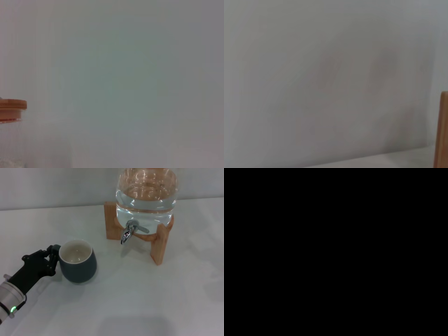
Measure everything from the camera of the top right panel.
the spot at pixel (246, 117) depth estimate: 372 millimetres.
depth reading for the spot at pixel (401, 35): 487 millimetres.
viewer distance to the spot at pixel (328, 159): 453 millimetres.
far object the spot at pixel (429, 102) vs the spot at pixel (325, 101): The spot at pixel (429, 102).
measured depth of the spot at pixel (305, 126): 421 millimetres.
